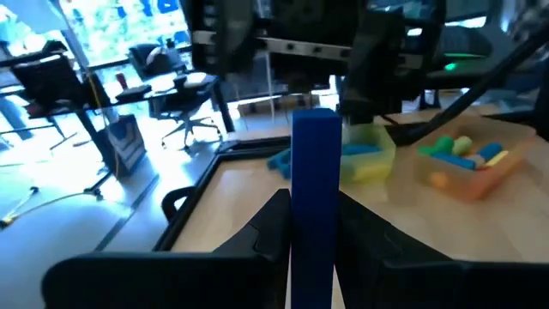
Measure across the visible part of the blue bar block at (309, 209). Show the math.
Real size ≈ 1.4 cm
Edge pixels: (292, 209), (337, 209)
Apparent size = 337 - 292 = 45 px
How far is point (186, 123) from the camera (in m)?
3.093
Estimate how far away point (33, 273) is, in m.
1.775
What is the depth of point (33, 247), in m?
2.003
